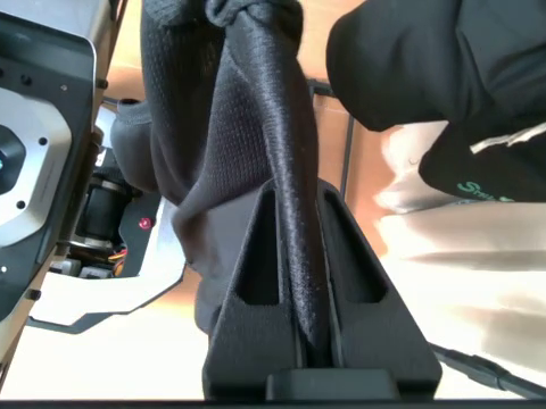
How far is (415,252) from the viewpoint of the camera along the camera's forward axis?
3.944 ft

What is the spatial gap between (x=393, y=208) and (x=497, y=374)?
87.0 centimetres

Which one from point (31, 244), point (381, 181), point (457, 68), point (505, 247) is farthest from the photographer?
point (381, 181)

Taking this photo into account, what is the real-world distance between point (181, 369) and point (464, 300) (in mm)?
806

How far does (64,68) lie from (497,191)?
65.8cm

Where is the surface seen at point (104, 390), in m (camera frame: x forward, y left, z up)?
(1.018, 0.478, -0.526)

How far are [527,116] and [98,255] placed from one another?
0.93 m

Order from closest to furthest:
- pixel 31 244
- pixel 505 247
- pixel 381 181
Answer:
pixel 31 244, pixel 505 247, pixel 381 181

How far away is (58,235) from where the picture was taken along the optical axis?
0.36 m

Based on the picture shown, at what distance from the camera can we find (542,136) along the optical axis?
1.437 feet

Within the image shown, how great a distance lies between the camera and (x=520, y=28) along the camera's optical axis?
36.5 centimetres

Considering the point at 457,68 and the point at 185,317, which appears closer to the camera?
the point at 457,68

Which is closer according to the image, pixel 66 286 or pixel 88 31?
pixel 88 31

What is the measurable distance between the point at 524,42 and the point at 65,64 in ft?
1.47

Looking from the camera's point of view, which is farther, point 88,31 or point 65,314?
point 65,314

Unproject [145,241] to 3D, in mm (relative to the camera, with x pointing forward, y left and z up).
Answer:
(885, 311, -90)

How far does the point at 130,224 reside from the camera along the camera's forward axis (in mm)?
894

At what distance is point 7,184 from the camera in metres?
0.33

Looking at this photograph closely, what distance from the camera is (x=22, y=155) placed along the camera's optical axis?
0.33 m

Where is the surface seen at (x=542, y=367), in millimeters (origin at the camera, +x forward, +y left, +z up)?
(665, -492, -299)

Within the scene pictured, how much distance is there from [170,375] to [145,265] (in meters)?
0.39

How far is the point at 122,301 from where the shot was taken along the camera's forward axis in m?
0.89

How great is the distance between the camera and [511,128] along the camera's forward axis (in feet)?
1.48
